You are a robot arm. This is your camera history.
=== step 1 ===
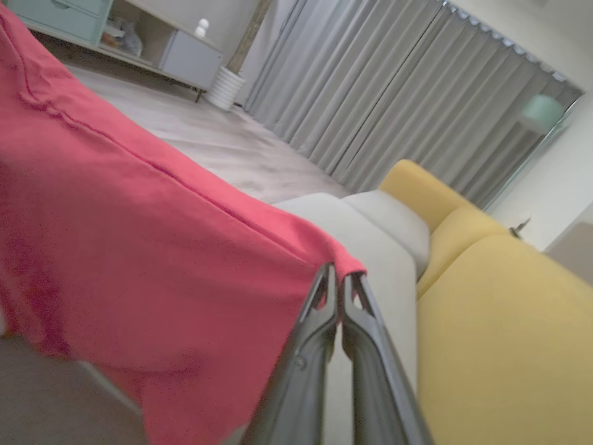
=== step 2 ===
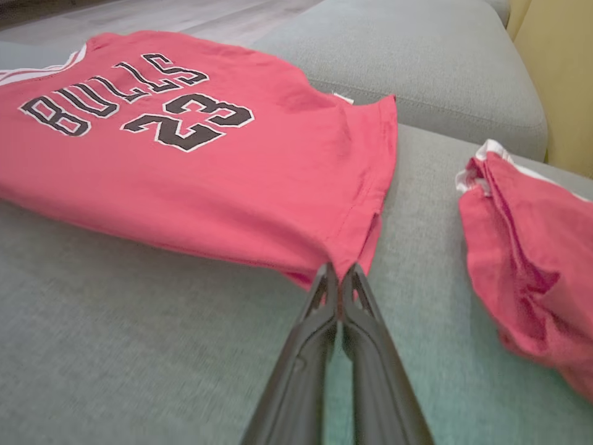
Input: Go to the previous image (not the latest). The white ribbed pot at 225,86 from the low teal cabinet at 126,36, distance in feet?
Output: 3
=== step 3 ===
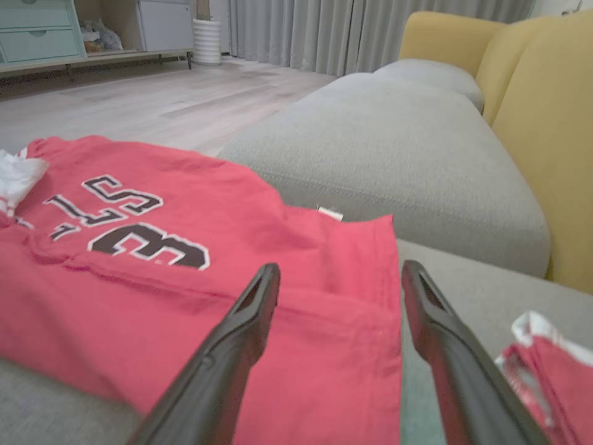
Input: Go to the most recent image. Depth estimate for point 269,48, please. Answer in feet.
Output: 11
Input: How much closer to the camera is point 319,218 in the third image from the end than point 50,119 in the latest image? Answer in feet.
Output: 2
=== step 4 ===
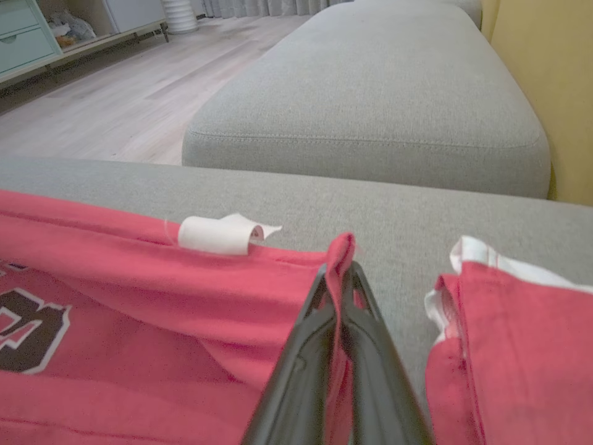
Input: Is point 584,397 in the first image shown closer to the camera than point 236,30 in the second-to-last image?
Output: yes
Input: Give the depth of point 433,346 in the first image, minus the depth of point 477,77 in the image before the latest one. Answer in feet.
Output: -4
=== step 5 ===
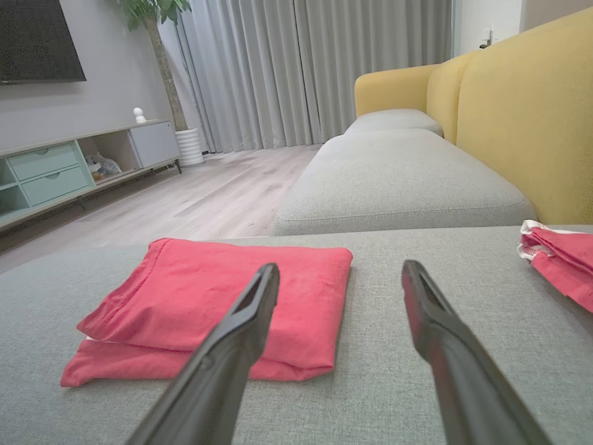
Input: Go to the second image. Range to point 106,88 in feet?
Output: 1
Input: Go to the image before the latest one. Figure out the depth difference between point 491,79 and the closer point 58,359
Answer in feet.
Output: 1
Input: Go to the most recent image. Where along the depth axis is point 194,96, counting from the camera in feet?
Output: 13
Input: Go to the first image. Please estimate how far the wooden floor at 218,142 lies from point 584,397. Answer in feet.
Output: 8
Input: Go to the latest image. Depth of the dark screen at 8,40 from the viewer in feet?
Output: 7
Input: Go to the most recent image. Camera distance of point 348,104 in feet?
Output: 11
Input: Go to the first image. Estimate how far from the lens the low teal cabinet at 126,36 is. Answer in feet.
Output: 7
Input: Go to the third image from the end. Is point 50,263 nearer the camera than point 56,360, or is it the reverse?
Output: point 56,360
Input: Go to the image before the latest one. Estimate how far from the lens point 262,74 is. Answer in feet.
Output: 2
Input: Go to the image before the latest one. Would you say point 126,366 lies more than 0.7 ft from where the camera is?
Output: no
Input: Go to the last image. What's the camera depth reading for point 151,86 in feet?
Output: 11
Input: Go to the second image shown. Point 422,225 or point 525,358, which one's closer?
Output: point 525,358
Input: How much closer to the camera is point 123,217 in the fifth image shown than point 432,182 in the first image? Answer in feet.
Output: 1
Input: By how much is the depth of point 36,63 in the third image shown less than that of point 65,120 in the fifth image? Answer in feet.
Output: 2
